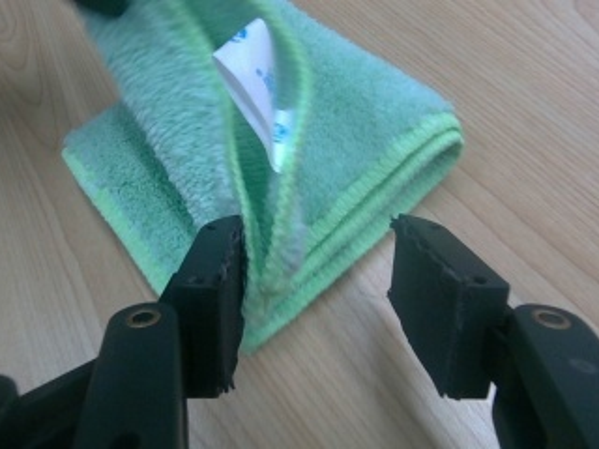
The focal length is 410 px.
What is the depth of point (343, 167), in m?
0.135
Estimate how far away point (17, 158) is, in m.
0.201
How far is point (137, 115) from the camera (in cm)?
12.6
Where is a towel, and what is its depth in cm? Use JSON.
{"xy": [167, 161], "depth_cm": 11.5}
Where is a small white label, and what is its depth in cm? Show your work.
Position in the image: (244, 57)
Edges: (236, 34), (288, 150)
Size in pixels = √((288 - 236)² + (150 - 34)²) = 127 px
Real size ≈ 2.9 cm
Distance from the camera = focal length × real size / size in pixels = 410 × 2.9 / 127 = 9.4 cm
